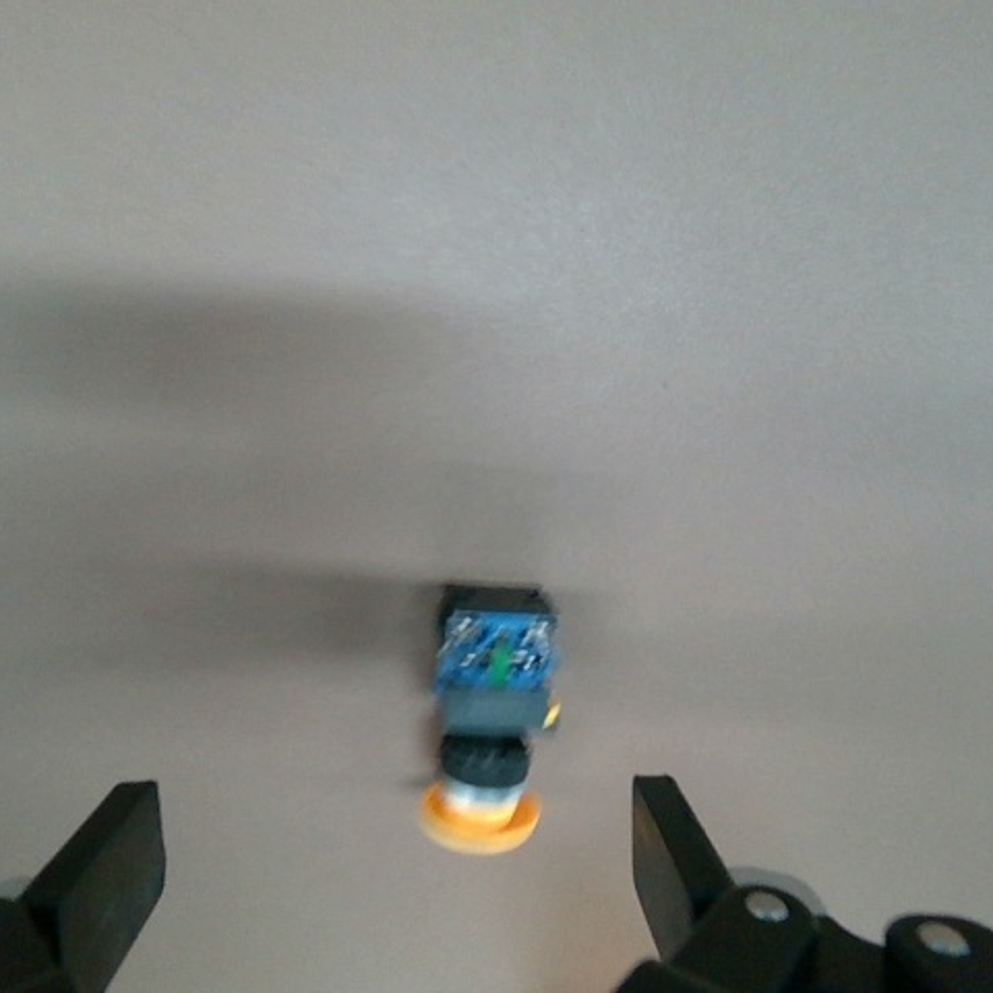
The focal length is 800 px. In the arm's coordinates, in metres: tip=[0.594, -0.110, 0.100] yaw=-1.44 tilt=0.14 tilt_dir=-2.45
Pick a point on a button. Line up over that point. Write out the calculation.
Button: pixel (487, 729)
Where the gripper would land: (390, 611)
Error right in the picture ≈ 0.028 m
Error up in the picture ≈ -0.029 m
Picture right, in the arm's axes = (cos(yaw), sin(yaw)) = (cos(-1.44), sin(-1.44)) = (0.130, -0.991)
Picture up, in the arm's axes = (-sin(yaw), cos(yaw)) = (0.991, 0.130)
Move = error right × picture right + error up × picture up = 0.028 × (0.130, -0.991) + (-0.029) × (0.991, 0.130) = (-0.025, -0.032) m
Target = tip + move = (0.594, -0.110) + (-0.025, -0.032) = (0.569, -0.142) m
Length of the move = √((-0.025)² + (-0.032)²) = 0.041 m
Lined up to begin with (within 0.02 m)? 0.041 ≥ 0.02, so no
